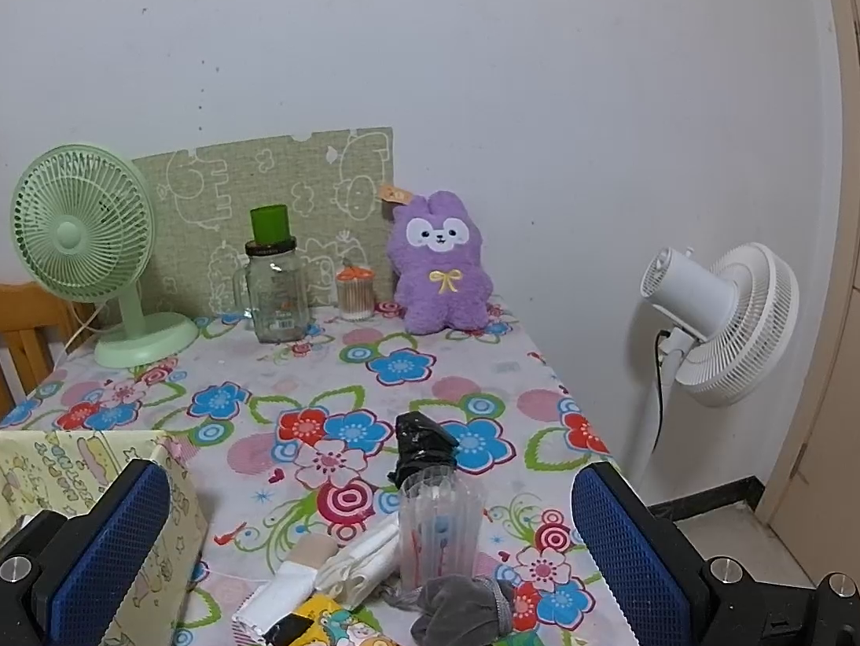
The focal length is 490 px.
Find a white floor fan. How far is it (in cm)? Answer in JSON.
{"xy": [734, 315], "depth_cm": 60.9}
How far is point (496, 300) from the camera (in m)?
0.79
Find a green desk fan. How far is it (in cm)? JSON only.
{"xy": [83, 226], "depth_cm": 51.9}
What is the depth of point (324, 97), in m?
0.69
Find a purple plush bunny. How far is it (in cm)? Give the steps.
Location: (433, 247)
Endpoints: (396, 270), (479, 256)
Size in the image = √((479 - 396)² + (270 - 256)²) = 84 px
Real size ≈ 12.2 cm
Distance = focal length × real size / size in the image = 490 × 12.2 / 84 = 71.2 cm
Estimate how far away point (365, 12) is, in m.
0.64
